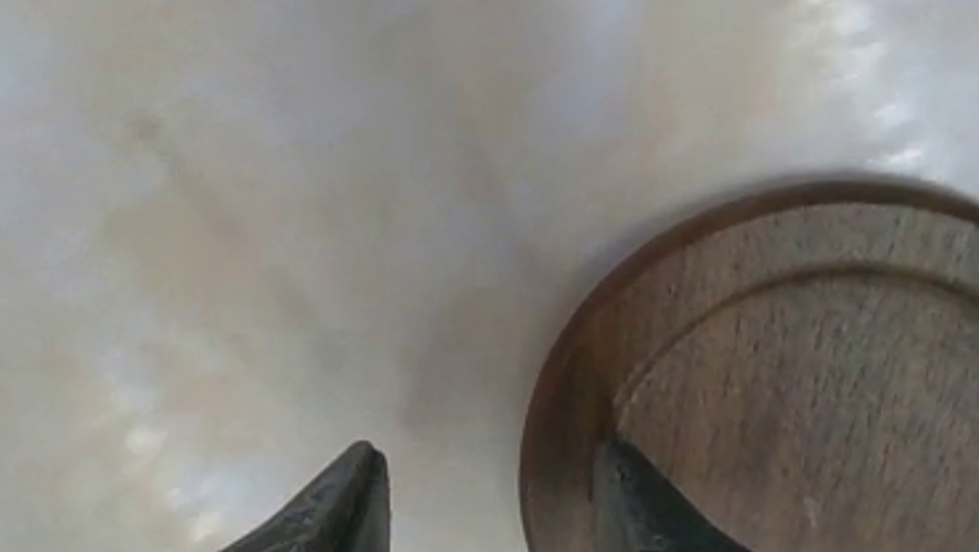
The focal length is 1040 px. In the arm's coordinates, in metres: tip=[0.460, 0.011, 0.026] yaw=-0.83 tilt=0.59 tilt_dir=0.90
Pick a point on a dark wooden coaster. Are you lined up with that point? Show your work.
Dark wooden coaster: pixel (866, 425)
Where the gripper would land: (499, 451)
Gap right in the image ≈ 0.053 m
Gap up in the image ≈ 0.008 m
Image right, in the arm's axes = (cos(yaw), sin(yaw)) = (cos(-0.83), sin(-0.83)) = (0.675, -0.738)
Image up, in the arm's axes = (-sin(yaw), cos(yaw)) = (0.738, 0.675)
Move = gap right × image right + gap up × image up = 0.053 × (0.675, -0.738) + 0.008 × (0.738, 0.675) = (0.042, -0.034) m
Target = tip + move = (0.460, 0.011) + (0.042, -0.034) = (0.502, -0.023) m
Length of the move = √(0.042² + (-0.034)²) = 0.054 m
Lined up (within 0.02 m)? 0.054 ≥ 0.02, so no
